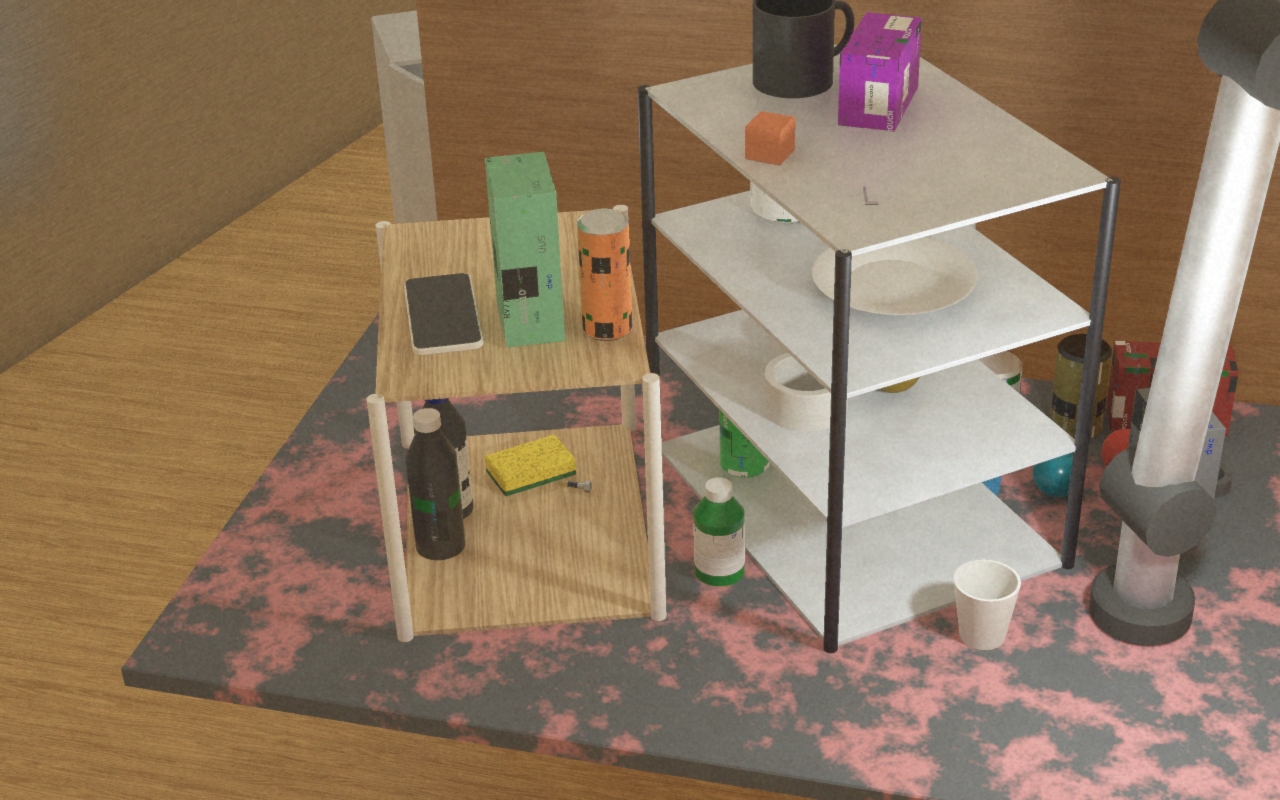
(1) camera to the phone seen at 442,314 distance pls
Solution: Approximately 205cm.
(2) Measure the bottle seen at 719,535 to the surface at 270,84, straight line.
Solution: approx 285cm
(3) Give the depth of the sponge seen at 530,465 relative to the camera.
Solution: It's roughly 232cm from the lens.
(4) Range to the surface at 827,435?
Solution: 212cm from the camera.
